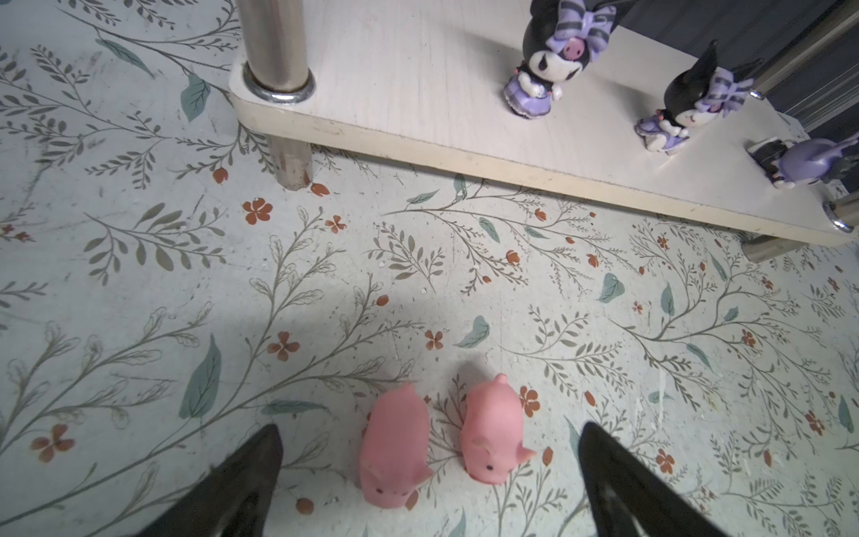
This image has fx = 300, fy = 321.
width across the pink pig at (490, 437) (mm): 33
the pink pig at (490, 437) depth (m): 0.15
